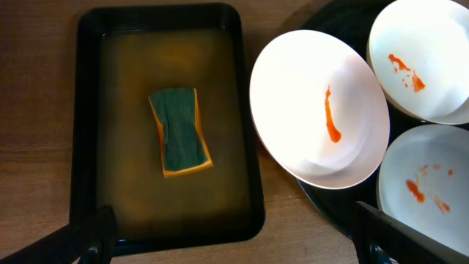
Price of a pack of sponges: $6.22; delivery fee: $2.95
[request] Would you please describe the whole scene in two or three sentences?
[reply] On a brown wooden surface, a black rectangular tray on the left holds a sponge with a dark green side and an orange side. On the right, white dishes with orange smears sit on or over a round black item. Dark gripper fingers reach in from the bottom corners.
[request] Depth to the sponge near [179, 130], please. A rough figure will do. Answer in a sentence.
[reply] The camera is 262 millimetres from the sponge near [179, 130].
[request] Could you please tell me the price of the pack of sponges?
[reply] The pack of sponges costs $6.22.
[request] What does the sponge near [179, 130] measure lengthwise? A rough figure will do. Answer in a sentence.
[reply] That's around 97 millimetres.
[request] Tell me the width of the sponge near [179, 130] in the real world. A rough figure will do. Tell me briefly.
[reply] Probably around 47 millimetres.
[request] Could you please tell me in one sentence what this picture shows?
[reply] A green and orange sponge lies in a black rectangular tray on a wooden surface, beside white dishes with orange smears on them.
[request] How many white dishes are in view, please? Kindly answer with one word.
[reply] Three
